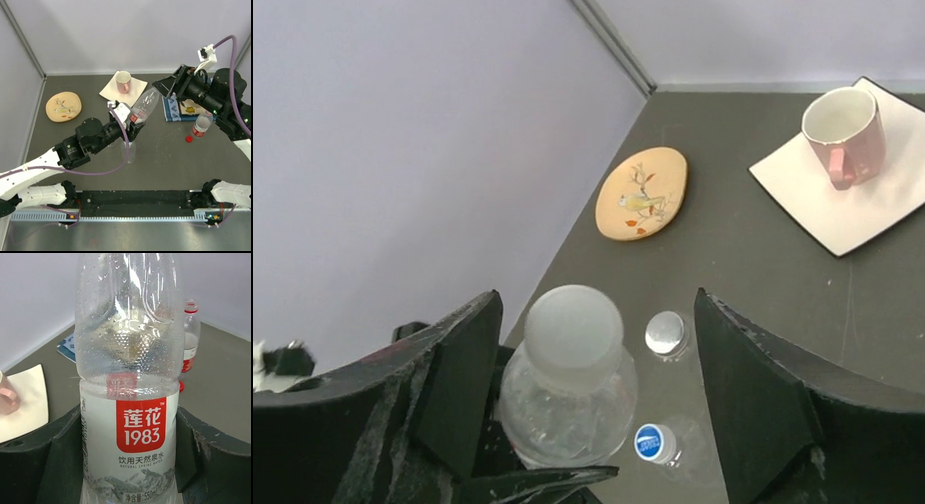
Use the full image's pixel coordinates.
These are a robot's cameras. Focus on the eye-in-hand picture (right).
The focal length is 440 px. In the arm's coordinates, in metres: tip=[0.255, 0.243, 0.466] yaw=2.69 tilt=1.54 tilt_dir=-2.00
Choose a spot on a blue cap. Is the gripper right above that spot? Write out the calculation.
Blue cap: pixel (650, 442)
Spot straight below the gripper: (855, 483)
Gap right in the image ≈ -0.118 m
Gap up in the image ≈ 0.016 m
Image right, in the arm's axes = (cos(yaw), sin(yaw)) = (cos(2.69), sin(2.69)) = (-0.900, 0.436)
Image up, in the arm's axes = (-sin(yaw), cos(yaw)) = (-0.436, -0.900)
Move = gap right × image right + gap up × image up = -0.118 × (-0.900, 0.436) + 0.016 × (-0.436, -0.900) = (0.099, -0.066) m
New position = tip + move = (0.255, 0.243) + (0.099, -0.066) = (0.354, 0.177) m
Distance to move = √(0.099² + (-0.066)²) = 0.119 m
Lined up (within 0.02 m)? 0.119 ≥ 0.02, so no
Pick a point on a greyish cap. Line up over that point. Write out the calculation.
Greyish cap: pixel (664, 333)
Spot straight below the gripper: (855, 483)
Gap right in the image ≈ -0.134 m
Gap up in the image ≈ 0.153 m
Image right, in the arm's axes = (cos(yaw), sin(yaw)) = (cos(2.69), sin(2.69)) = (-0.900, 0.436)
Image up, in the arm's axes = (-sin(yaw), cos(yaw)) = (-0.436, -0.900)
Move = gap right × image right + gap up × image up = -0.134 × (-0.900, 0.436) + 0.153 × (-0.436, -0.900) = (0.054, -0.196) m
New position = tip + move = (0.255, 0.243) + (0.054, -0.196) = (0.309, 0.047) m
Distance to move = √(0.054² + (-0.196)²) = 0.203 m
Lined up already (within 0.02 m)? 0.203 ≥ 0.02, so no
